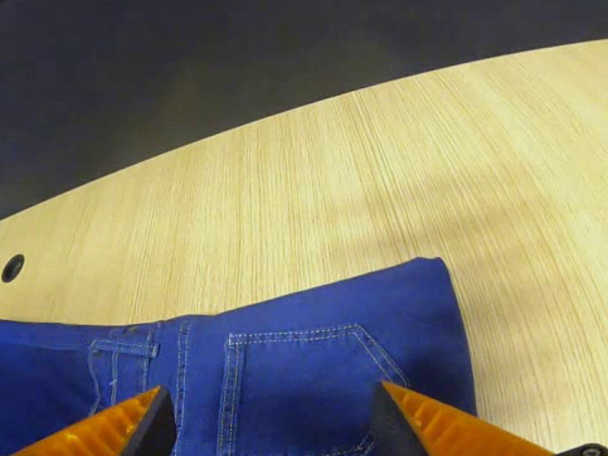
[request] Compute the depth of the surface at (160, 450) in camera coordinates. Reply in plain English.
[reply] About 11.6 centimeters from the camera.
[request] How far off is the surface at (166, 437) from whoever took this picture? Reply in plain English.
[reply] I'd say 12.6 centimeters.
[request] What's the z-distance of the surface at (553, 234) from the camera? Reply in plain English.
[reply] About 28.7 centimeters.
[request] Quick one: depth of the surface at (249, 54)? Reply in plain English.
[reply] That's 39.7 centimeters.
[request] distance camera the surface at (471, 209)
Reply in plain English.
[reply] I'd estimate 32.8 centimeters.
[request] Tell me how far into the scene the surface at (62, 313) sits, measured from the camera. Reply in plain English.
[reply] Approximately 40.9 centimeters.
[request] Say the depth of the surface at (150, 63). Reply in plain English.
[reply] Approximately 38.3 centimeters.
